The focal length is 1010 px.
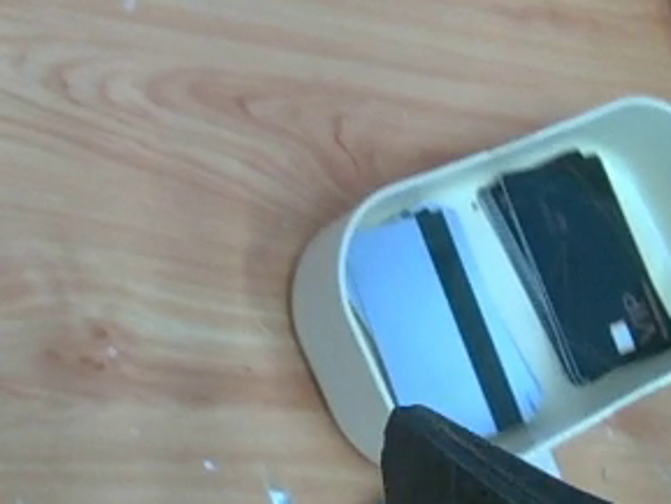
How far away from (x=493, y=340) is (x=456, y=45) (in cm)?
13.1

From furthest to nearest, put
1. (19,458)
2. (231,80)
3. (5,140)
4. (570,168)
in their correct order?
(570,168) → (231,80) → (5,140) → (19,458)

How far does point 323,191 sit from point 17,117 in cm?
12.1

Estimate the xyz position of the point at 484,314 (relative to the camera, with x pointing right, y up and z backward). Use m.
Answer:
(0.053, -0.024, -0.402)

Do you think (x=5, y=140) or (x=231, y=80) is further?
(x=231, y=80)

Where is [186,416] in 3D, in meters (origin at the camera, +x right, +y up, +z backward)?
(-0.051, -0.057, -0.342)

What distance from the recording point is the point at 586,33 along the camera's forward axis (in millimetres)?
491

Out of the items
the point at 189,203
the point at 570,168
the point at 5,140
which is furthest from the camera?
the point at 570,168

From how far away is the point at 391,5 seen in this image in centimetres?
44.0

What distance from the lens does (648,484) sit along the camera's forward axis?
43.3 centimetres

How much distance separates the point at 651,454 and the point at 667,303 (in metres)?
0.06

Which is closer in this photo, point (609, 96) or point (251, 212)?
point (251, 212)

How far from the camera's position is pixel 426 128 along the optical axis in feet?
1.41

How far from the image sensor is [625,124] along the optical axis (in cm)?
44.1

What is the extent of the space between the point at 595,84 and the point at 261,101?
166mm

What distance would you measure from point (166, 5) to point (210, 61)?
0.03m

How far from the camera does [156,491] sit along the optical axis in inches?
12.96

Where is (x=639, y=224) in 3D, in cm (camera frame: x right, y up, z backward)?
(12.2, 1.1, -45.7)

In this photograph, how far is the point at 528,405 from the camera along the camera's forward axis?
15.62 inches

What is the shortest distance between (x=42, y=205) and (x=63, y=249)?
0.057ft

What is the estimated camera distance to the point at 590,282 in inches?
16.96

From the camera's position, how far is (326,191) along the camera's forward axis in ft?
1.30

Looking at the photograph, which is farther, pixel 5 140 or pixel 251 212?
pixel 251 212
